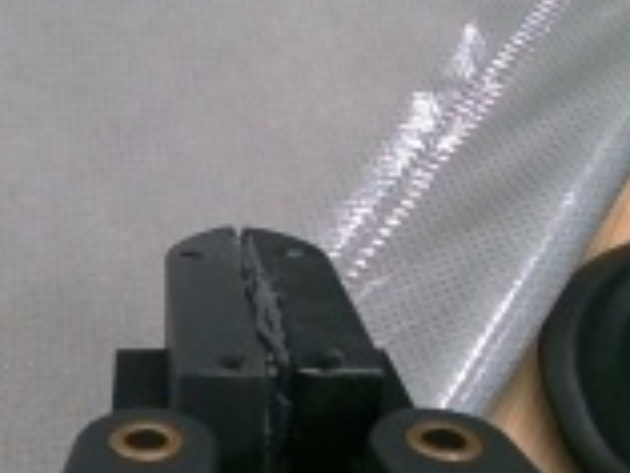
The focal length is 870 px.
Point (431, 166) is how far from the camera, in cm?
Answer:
Roughly 14.0cm.
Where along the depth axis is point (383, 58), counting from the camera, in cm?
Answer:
Estimated at 15.2cm.
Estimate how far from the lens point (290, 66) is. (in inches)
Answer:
Close to 5.8in.
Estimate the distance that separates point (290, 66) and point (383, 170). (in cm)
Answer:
The distance is about 2.4cm.
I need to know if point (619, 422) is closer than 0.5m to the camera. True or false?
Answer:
True
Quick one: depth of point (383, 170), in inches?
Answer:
Estimated at 5.4in.
